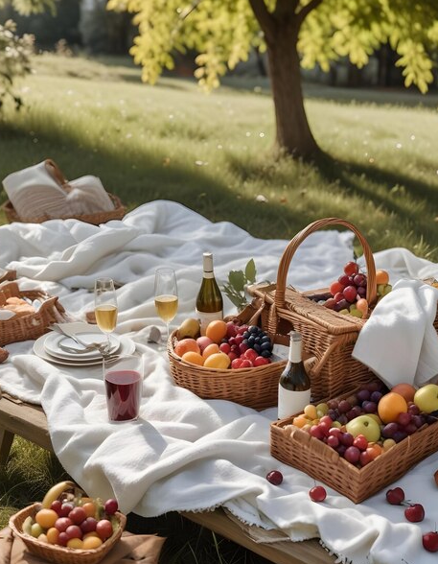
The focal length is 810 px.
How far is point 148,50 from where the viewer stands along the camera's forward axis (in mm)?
9330

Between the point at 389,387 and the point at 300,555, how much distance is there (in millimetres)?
948

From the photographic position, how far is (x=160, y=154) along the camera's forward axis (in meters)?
8.93

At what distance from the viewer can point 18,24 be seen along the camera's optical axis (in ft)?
76.5

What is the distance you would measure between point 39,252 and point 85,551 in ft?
10.0

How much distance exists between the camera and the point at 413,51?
29.3 ft

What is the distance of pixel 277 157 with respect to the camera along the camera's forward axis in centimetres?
874

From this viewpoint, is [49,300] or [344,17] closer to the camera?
[49,300]

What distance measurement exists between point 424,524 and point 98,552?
41.2 inches

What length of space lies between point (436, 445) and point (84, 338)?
1.64 meters

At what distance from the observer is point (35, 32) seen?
23.0 metres

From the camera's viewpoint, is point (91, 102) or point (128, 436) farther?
point (91, 102)

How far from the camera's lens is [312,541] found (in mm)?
2573

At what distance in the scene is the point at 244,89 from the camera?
1698 cm

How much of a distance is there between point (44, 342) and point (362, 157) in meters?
6.43

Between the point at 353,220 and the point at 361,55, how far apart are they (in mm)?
3177

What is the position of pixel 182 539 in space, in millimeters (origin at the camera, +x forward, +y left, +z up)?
(2975, 134, -948)

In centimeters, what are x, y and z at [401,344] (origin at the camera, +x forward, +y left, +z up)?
(322, -72, -25)

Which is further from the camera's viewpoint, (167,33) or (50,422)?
(167,33)

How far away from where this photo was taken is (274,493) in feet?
8.92

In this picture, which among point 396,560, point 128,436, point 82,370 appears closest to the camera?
point 396,560

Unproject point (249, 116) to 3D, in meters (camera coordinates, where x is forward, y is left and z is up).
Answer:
(11.93, -0.45, 2.44)

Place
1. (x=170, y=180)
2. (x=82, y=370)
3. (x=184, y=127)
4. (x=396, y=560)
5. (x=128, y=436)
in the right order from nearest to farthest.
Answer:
(x=396, y=560) → (x=128, y=436) → (x=82, y=370) → (x=170, y=180) → (x=184, y=127)
